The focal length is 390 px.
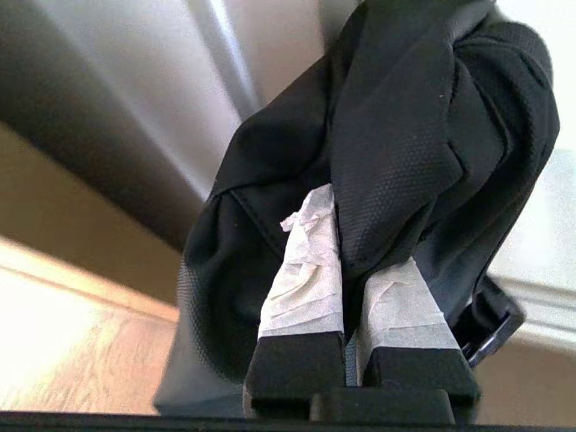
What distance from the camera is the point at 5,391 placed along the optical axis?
2.889 ft

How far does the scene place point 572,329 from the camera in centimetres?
68.2

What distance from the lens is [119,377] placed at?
853 millimetres

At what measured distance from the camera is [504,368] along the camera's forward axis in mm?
737

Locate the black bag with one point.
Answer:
(401, 149)

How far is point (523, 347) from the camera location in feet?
2.441

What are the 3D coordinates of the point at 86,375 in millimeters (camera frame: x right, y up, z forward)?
(-442, -351, 867)

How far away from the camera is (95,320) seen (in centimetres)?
91.2

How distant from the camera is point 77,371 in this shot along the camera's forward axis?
87.4cm

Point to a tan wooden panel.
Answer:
(11, 288)

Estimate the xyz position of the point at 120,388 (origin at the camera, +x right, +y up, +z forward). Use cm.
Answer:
(-35.9, -37.1, 84.3)

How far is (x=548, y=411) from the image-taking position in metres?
0.697

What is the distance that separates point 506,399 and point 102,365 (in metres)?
0.843
